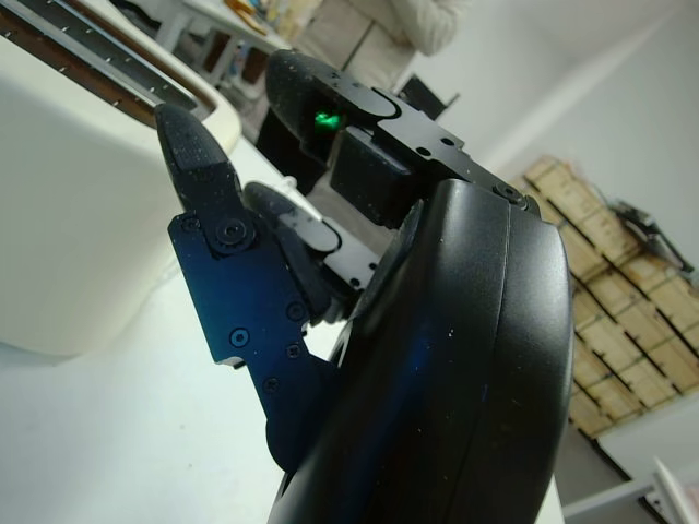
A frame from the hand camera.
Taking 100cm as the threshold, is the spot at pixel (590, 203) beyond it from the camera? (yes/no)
yes
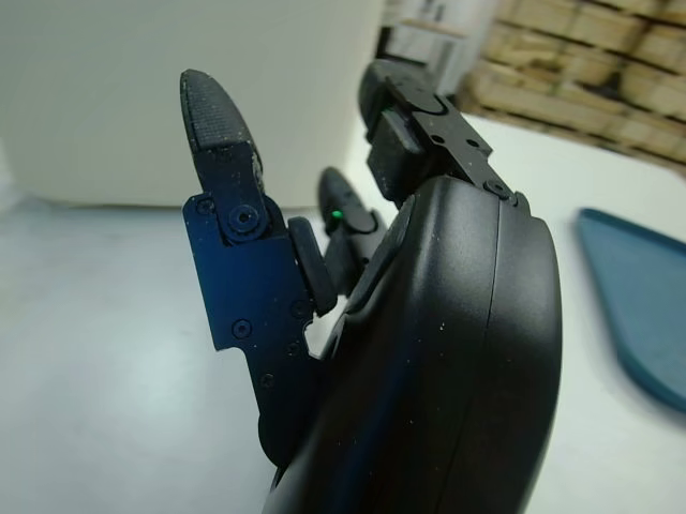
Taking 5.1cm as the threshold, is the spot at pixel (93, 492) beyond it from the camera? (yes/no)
yes
